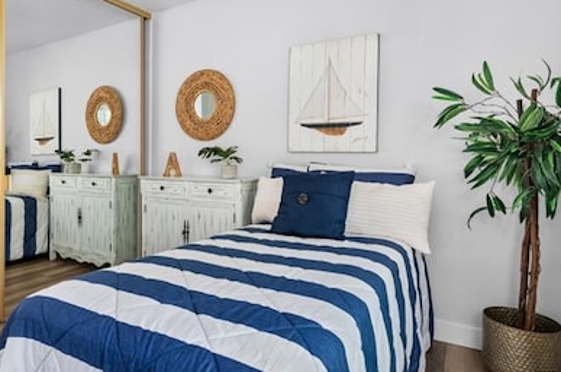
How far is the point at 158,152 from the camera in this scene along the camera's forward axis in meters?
3.77

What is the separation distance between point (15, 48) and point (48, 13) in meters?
0.62

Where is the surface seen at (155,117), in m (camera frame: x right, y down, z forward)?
(-1.26, -0.68, 3.76)

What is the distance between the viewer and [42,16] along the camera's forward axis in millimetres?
2915

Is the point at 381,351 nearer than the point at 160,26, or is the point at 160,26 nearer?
the point at 381,351

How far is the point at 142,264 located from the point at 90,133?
2.49 m

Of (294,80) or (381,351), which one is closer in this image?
(381,351)

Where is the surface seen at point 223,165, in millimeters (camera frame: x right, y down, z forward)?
(-487, -173, 3213)

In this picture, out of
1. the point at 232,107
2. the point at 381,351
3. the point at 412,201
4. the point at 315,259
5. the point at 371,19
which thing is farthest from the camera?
the point at 232,107

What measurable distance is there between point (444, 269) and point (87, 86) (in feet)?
10.9

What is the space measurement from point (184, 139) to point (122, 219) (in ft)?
3.11

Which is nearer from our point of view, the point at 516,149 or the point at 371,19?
the point at 516,149

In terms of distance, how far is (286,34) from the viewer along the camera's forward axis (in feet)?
10.2

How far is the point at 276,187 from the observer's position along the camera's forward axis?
2742 millimetres

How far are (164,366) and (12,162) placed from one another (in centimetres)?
231

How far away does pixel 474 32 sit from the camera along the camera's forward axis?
2.53 m

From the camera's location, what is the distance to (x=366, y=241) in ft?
7.40

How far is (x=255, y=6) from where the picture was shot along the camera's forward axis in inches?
126

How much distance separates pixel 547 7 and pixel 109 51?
11.3 ft

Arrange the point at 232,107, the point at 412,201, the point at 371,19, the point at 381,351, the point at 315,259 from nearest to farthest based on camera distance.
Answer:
the point at 381,351
the point at 315,259
the point at 412,201
the point at 371,19
the point at 232,107

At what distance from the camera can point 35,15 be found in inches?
112

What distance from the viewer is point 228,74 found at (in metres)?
3.36

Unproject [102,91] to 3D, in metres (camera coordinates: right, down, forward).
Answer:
(-1.79, -0.94, 3.66)
